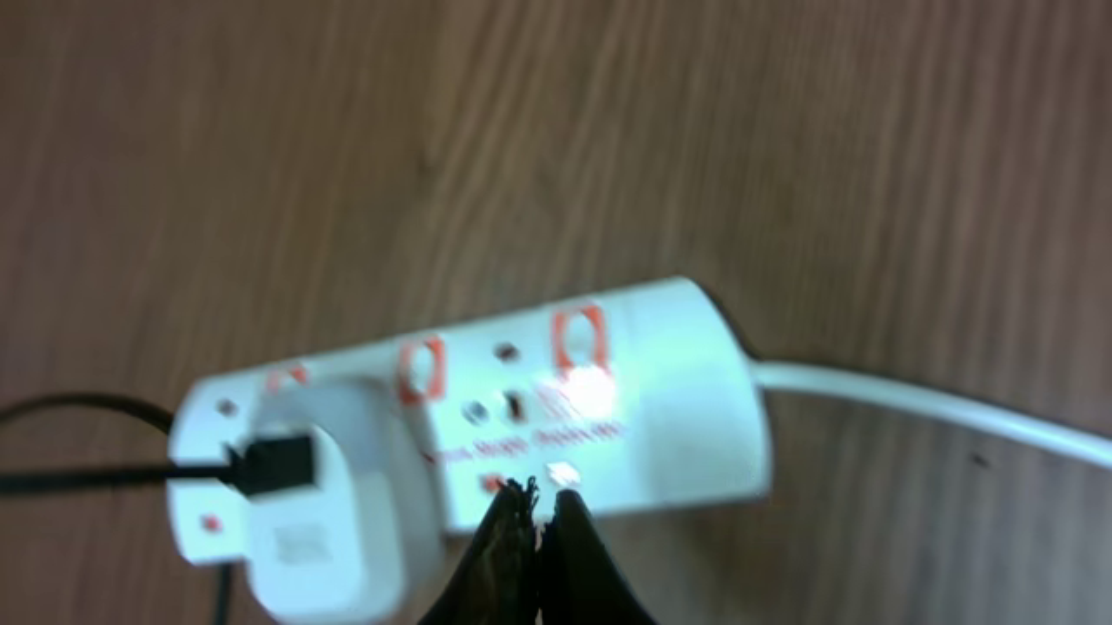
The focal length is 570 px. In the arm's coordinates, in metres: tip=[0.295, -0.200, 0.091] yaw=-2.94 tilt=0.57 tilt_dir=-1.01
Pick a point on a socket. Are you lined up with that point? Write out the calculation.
Socket: pixel (520, 408)
Spot straight below the gripper: (607, 450)
Error right in the image ≈ -0.028 m
Error up in the image ≈ 0.011 m
Image right, in the arm's axes = (cos(yaw), sin(yaw)) = (cos(-2.94), sin(-2.94)) = (-0.980, -0.200)
Image up, in the arm's axes = (-sin(yaw), cos(yaw)) = (0.200, -0.980)
Move = error right × image right + error up × image up = -0.028 × (-0.980, -0.200) + 0.011 × (0.200, -0.980) = (0.030, -0.005) m
Target = tip + move = (0.295, -0.200) + (0.030, -0.005) = (0.325, -0.205) m
Distance to move = √(0.030² + (-0.005)²) = 0.030 m
Lined up (within 0.02 m)? 0.030 ≥ 0.02, so no
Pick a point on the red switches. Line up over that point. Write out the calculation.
Red switches: pixel (579, 341)
Spot straight below the gripper: (607, 450)
Error right in the image ≈ -0.010 m
Error up in the image ≈ 0.033 m
Image right, in the arm's axes = (cos(yaw), sin(yaw)) = (cos(-2.94), sin(-2.94)) = (-0.980, -0.200)
Image up, in the arm's axes = (-sin(yaw), cos(yaw)) = (0.200, -0.980)
Move = error right × image right + error up × image up = -0.010 × (-0.980, -0.200) + 0.033 × (0.200, -0.980) = (0.016, -0.030) m
Target = tip + move = (0.295, -0.200) + (0.016, -0.030) = (0.311, -0.230) m
Distance to move = √(0.016² + (-0.030)²) = 0.034 m
Lined up to begin with (within 0.02 m)? 0.034 ≥ 0.02, so no
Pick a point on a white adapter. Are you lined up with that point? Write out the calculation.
White adapter: pixel (322, 504)
Spot straight below the gripper: (607, 450)
Error right in the image ≈ -0.074 m
Error up in the image ≈ -0.014 m
Image right, in the arm's axes = (cos(yaw), sin(yaw)) = (cos(-2.94), sin(-2.94)) = (-0.980, -0.200)
Image up, in the arm's axes = (-sin(yaw), cos(yaw)) = (0.200, -0.980)
Move = error right × image right + error up × image up = -0.074 × (-0.980, -0.200) + (-0.014) × (0.200, -0.980) = (0.070, 0.029) m
Target = tip + move = (0.295, -0.200) + (0.070, 0.029) = (0.365, -0.171) m
Distance to move = √(0.070² + 0.029²) = 0.076 m
Lined up (within 0.02 m)? 0.076 ≥ 0.02, so no
